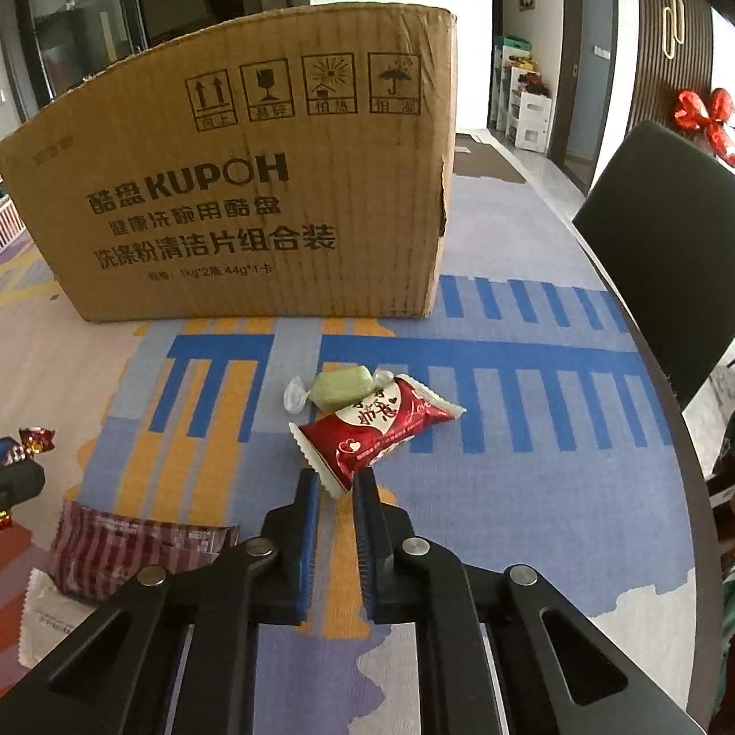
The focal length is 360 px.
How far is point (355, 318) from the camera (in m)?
0.186
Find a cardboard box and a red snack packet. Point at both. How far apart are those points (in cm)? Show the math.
Cardboard box: at (261, 164), depth ≈ 11.4 cm
Red snack packet: at (345, 442), depth ≈ 12.7 cm
Gap across the image ≈ 10.8 cm
Depth gap = 12.7 - 11.4 = 1.3 cm
Straight-line distance = √(gap across the image² + depth gap²) = √(10.8² + 1.3²) = 10.9 cm
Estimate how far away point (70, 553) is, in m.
0.112
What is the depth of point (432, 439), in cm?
14.3
